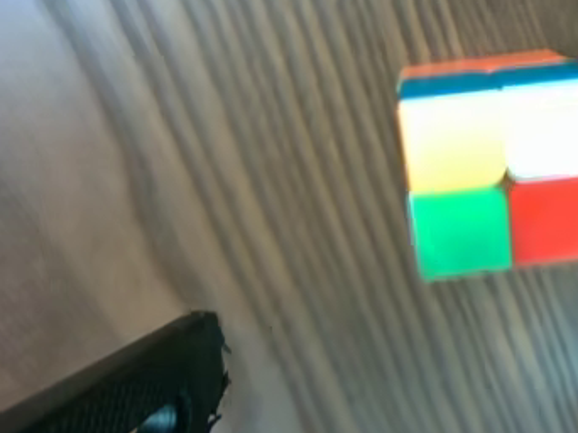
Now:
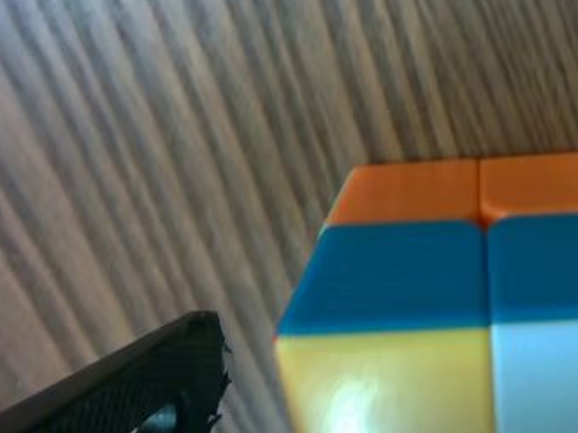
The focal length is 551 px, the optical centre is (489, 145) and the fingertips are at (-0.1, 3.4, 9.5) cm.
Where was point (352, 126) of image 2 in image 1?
[400, 41]
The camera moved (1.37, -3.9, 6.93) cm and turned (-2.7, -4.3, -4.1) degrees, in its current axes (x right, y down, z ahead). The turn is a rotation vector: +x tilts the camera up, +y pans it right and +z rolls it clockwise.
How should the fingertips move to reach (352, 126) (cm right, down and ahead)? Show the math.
Same point in image 1: (400, 41)
Lens distortion: small
Corrected for the turn = (400, 41) rotated by (2.7, 4.3, 4.1) degrees = (450, 10)
Parallax in y = 10 - 126 = -116 px
Pixels from centre = 10 - 145 = -135 px
Depth = (focal length * move down - pixels from centre * move ahead) / parallax = (551 * (-3.9) - (-135) * 6.93) / (-116) = (-2148.9 - (-935.55)) / (-116) = -1213.35 / (-116) = 10.5 cm
Right of the camera = (x - centre x) * depth / focal length = (352 - 489) * 10.5 / 551 = -2.6 cm
Down from the camera = (y - centre y) * depth / focal length = (126 - 145) * 10.5 / 551 = -0.4 cm
Offset = (right, down, depth) - fingertips = (-2.6, -0.4, 10.5) - (-0.1, 3.4, 9.5) = (-2.5, -3.8, 1.0) cm
If I closed now, would that point be between the fingertips? no
